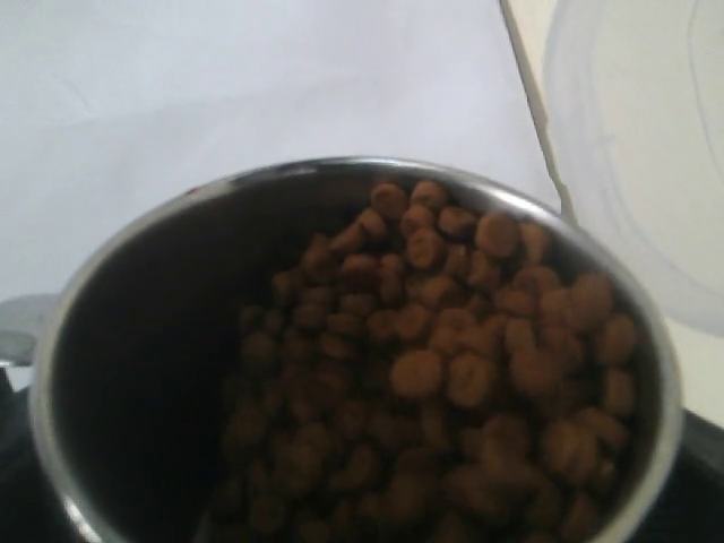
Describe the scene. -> A round metal container partly filled with small brown pellets, which look like dry pet food, takes up most of the view. Behind it is a plain white surface, with a pale, round, translucent object at the right. The image is somewhat blurry and the inside of the container is dark on the left.
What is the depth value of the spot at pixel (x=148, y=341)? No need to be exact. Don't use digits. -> Ten centimetres
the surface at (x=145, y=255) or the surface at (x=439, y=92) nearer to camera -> The surface at (x=145, y=255)
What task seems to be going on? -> Scooping or pouring brown pellets
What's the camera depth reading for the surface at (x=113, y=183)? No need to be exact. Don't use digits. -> Twenty-nine centimetres
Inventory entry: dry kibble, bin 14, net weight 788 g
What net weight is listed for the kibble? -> 788 g
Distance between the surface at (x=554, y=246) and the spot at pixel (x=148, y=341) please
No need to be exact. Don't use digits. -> Eight centimetres
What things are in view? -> Metal container, brown pellets, white surface, translucent round object
